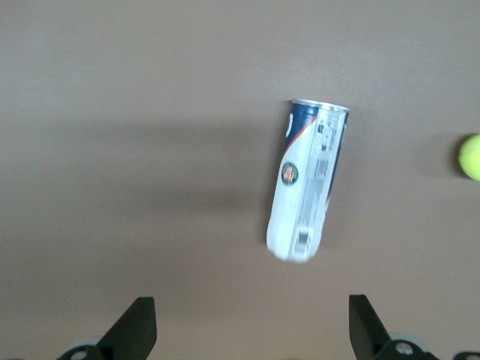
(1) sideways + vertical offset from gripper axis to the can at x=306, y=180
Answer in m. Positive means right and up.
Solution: (0.054, 0.032)
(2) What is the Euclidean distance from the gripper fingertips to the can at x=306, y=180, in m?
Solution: 0.261
